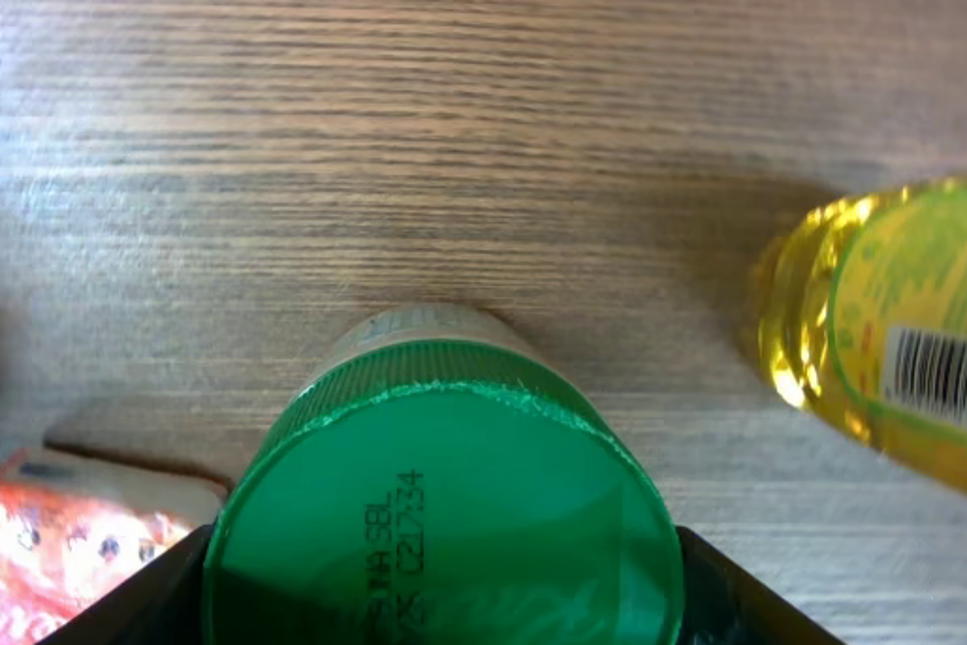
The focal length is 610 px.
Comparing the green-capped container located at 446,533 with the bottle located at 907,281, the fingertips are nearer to the green-capped container.
